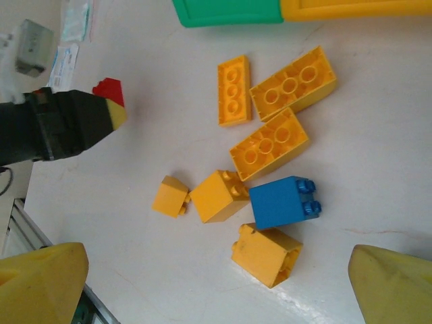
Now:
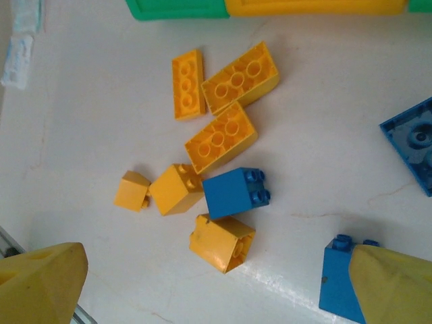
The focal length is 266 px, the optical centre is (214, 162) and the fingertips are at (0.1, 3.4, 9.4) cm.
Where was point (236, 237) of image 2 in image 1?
[285, 250]
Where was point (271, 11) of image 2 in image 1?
[331, 15]
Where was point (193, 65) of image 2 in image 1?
[240, 71]
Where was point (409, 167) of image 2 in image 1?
out of view
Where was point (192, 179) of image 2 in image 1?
[236, 187]
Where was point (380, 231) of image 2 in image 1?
out of view
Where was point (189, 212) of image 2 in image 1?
[228, 221]
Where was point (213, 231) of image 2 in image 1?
[258, 242]
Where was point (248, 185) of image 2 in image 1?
[300, 195]
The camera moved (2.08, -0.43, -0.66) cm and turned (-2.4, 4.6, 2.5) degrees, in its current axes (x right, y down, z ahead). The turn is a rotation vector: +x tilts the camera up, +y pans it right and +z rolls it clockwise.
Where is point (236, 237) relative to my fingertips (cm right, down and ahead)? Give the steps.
Match in image 1: (285, 250)
Lens distortion: small
Corrected for the turn = (285, 250) rotated by (2.4, -4.6, -2.5) degrees = (265, 234)
Shift in x = 265 - 236 = 29 px
Pixels from centre = 265 - 214 = 51 px
Depth = (focal length · move right - pixels from centre · move ahead) / shift = (266 · 2.08 - 51 · (-0.66)) / 29 = (553.28 - (-33.66)) / 29 = 586.94 / 29 = 20.2 cm
Right of the camera = (x - centre x) · depth / focal length = (236 - 214) · 20.2 / 266 = 1.7 cm
Down from the camera = (y - centre y) · depth / focal length = (237 - 162) · 20.2 / 266 = 5.7 cm
Offset = (right, down, depth) - fingertips = (1.7, 5.7, 20.2) - (0.1, 3.4, 9.4) = (1.6, 2.3, 10.8) cm
Would the fingertips close on that exact spot? no
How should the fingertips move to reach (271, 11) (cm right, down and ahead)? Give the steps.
Match in image 1: (331, 15)
Lens distortion: small
Corrected for the turn = (331, 15) rotated by (2.4, -4.6, -2.5) degrees = (302, 0)
Shift in x = 302 - 271 = 31 px
Pixels from centre = 302 - 214 = 88 px
Depth = (focal length · move right - pixels from centre · move ahead) / shift = (266 · 2.08 - 88 · (-0.66)) / 31 = (553.28 - (-58.08)) / 31 = 611.36 / 31 = 19.7 cm
Right of the camera = (x - centre x) · depth / focal length = (271 - 214) · 19.7 / 266 = 4.2 cm
Down from the camera = (y - centre y) · depth / focal length = (11 - 162) · 19.7 / 266 = -11.2 cm
Offset = (right, down, depth) - fingertips = (4.2, -11.2, 19.7) - (0.1, 3.4, 9.4) = (4.1, -14.6, 10.3) cm
Would the fingertips close on that exact spot? no
